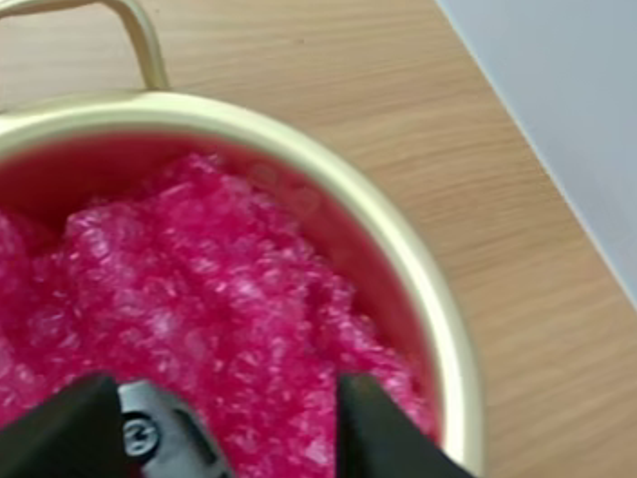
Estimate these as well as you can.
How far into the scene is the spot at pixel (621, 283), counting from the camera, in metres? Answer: Approx. 0.309 m.
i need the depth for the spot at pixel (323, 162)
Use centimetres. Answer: Approx. 20.6 cm.
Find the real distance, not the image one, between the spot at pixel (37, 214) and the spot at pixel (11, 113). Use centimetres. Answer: Approx. 2.9 cm.
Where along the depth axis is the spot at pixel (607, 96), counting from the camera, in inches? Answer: Approx. 11.3 in.
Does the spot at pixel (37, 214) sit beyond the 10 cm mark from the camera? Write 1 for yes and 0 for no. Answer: 1
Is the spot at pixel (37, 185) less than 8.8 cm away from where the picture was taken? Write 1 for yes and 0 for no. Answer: 0
